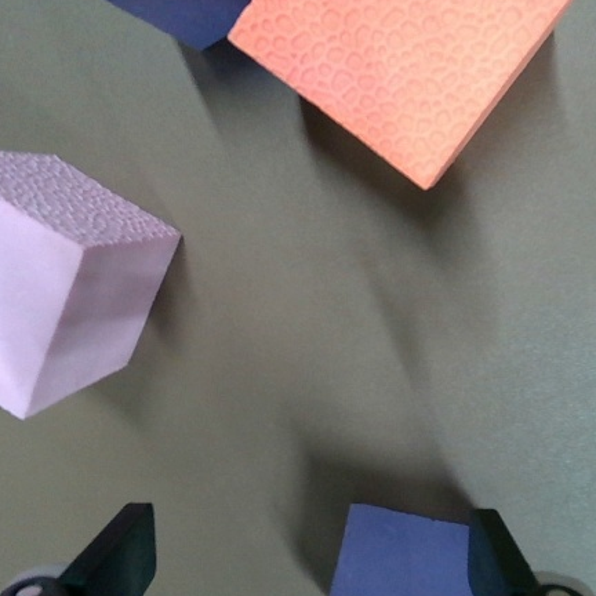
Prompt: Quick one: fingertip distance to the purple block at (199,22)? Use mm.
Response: 161

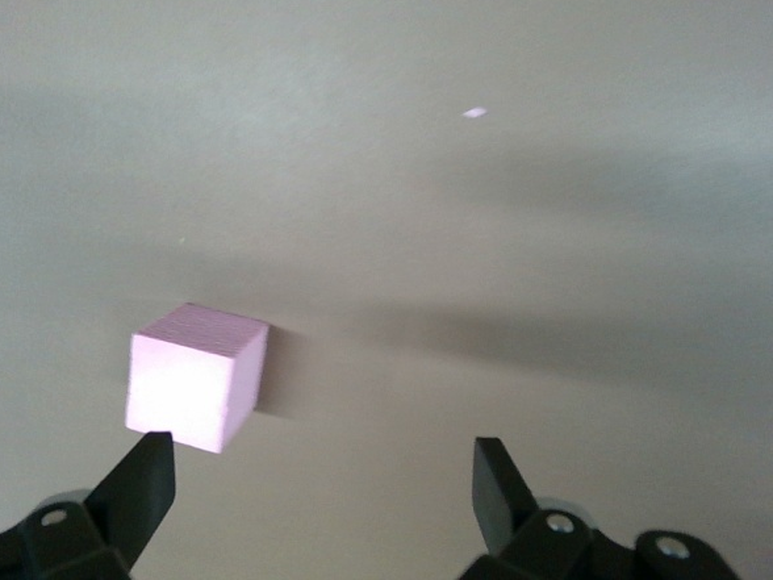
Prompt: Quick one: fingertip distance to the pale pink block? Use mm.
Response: 142

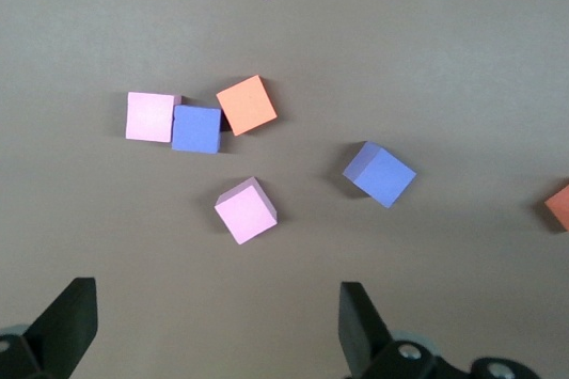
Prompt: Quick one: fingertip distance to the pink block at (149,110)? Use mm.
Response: 407

